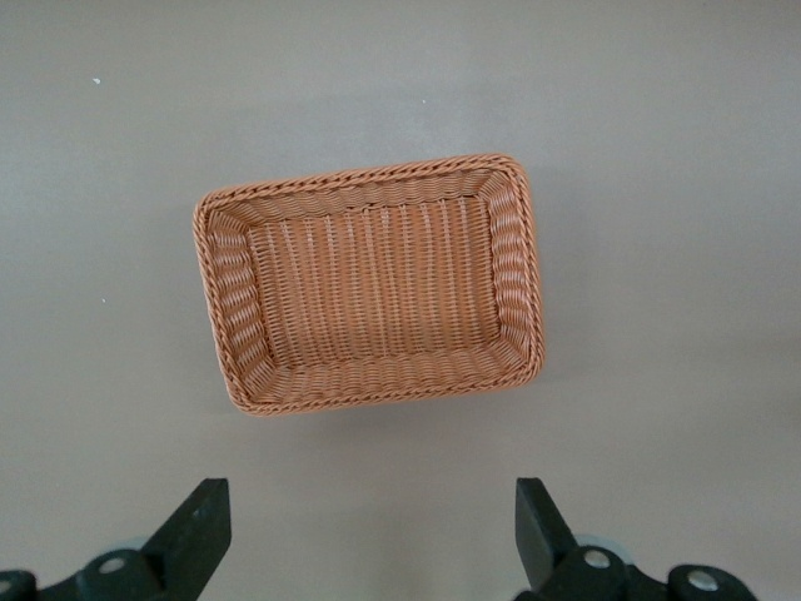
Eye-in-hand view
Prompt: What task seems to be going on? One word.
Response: Grasping

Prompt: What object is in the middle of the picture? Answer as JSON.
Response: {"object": "woven basket"}

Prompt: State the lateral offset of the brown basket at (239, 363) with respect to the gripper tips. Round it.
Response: 17 cm to the left, roughly.

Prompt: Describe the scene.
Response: An empty, rectangular woven basket in an orange-brown colour sits slightly tilted on a plain grey surface. Two black gripper fingers reach in from the bottom left and bottom right. A few tiny white specks are scattered on the surface.

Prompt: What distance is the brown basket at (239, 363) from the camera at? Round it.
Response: Looks like 53 cm.

